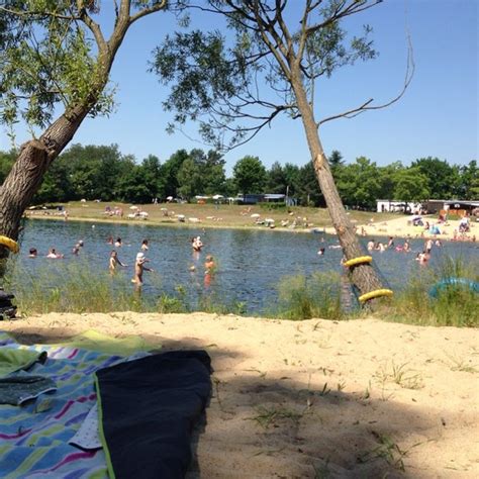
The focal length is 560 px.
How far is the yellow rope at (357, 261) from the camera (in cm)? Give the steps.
Opposite edges: (343, 264), (372, 258)
Physical span ≈ 40.4 cm
Apparent span = √((372 − 343)² + (264 − 258)²) = 30 px
Depth = focal length × physical span / apparent span = 560 × 40.4 / 30 = 754.1 cm
